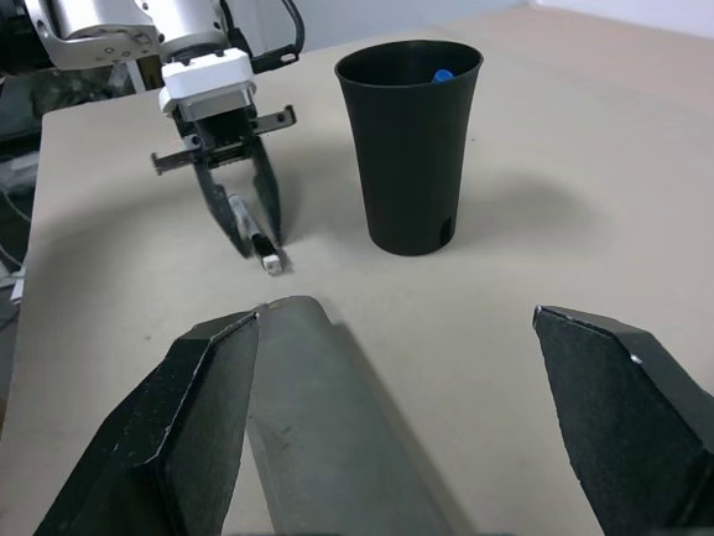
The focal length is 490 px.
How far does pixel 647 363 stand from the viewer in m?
0.072

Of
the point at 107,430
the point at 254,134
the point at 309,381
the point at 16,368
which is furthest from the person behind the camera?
the point at 254,134

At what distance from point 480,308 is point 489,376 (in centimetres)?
4.7

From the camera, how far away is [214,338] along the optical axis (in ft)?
0.261

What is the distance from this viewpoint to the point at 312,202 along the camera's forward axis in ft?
1.240

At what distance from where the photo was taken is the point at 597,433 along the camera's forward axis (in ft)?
0.260

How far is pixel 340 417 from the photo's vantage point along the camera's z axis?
0.207 metres

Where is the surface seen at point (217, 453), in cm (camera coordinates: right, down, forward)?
(-2.2, 2.9, 7.4)

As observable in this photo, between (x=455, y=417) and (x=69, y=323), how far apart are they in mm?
239

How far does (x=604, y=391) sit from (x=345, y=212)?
11.66 inches

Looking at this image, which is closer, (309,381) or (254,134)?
(309,381)

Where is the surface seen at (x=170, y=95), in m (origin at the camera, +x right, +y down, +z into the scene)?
(-0.115, -0.106, 0.297)

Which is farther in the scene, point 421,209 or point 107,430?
point 421,209

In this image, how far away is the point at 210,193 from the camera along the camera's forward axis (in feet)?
1.093

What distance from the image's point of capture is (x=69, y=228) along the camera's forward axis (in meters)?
0.388

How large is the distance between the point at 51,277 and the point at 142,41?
174 mm

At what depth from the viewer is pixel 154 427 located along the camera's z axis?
2.43 inches

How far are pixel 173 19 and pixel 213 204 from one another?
11.7cm

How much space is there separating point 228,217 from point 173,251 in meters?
0.050

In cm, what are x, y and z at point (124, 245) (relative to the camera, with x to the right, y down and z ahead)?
(-17.4, -1.7, 35.9)

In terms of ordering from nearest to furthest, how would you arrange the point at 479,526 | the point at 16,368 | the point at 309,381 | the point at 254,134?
the point at 479,526 → the point at 309,381 → the point at 16,368 → the point at 254,134

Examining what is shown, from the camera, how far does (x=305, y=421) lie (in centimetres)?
20.6

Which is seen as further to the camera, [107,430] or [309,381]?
[309,381]
